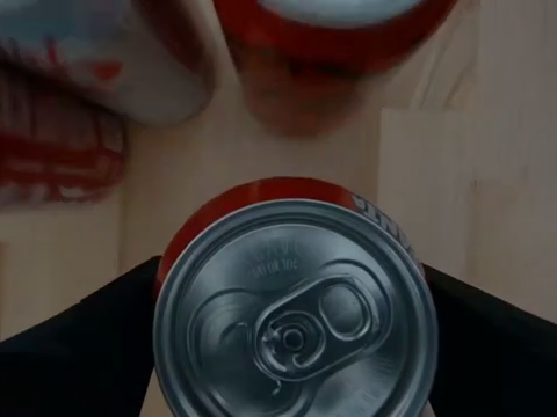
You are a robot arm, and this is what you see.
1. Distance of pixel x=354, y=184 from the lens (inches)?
about 8.0 inches
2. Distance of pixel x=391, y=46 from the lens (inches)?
about 3.6 inches
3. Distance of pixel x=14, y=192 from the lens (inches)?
about 4.8 inches
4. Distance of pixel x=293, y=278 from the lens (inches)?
about 2.9 inches
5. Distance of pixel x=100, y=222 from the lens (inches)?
about 8.0 inches
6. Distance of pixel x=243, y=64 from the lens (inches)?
about 4.7 inches
